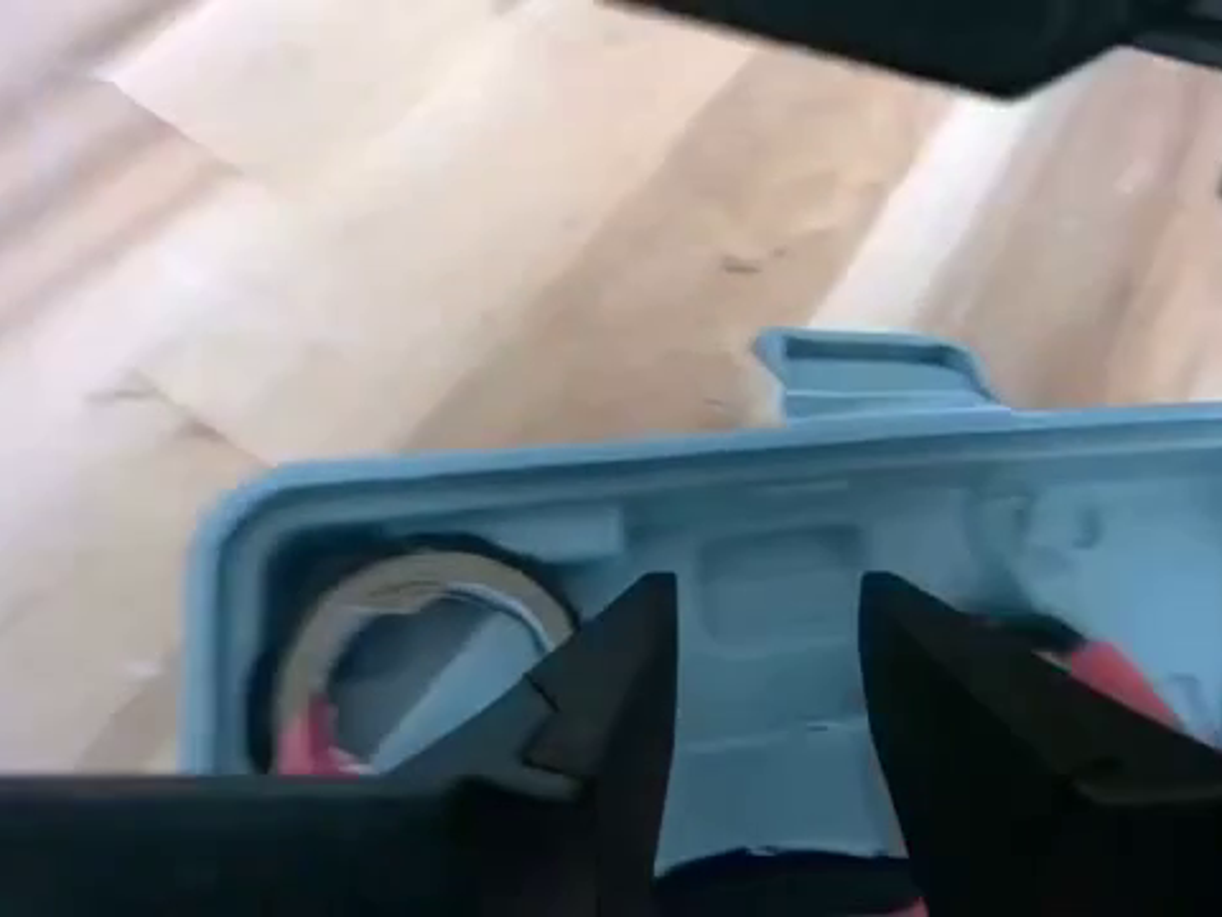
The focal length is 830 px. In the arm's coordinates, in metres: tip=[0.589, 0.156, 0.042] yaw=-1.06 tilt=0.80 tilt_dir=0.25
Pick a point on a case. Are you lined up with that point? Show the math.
Case: at (989, 551)
Where the gripper would land if lowered straight down: (720, 636)
Gap right in the image ≈ 0.051 m
Gap up in the image ≈ 0.018 m
Image right, in the arm's axes = (cos(yaw), sin(yaw)) = (cos(-1.06), sin(-1.06)) = (0.489, -0.872)
Image up, in the arm's axes = (-sin(yaw), cos(yaw)) = (0.872, 0.489)
Move = gap right * image right + gap up * image up = 0.051 * (0.489, -0.872) + 0.018 * (0.872, 0.489) = (0.041, -0.036) m
Target = tip + move = (0.589, 0.156) + (0.041, -0.036) = (0.630, 0.120) m
Length of the move = sqrt(0.041^2 + (-0.036)^2) = 0.055 m
Lined up (within 0.02 m)? 0.055 >= 0.02, so no
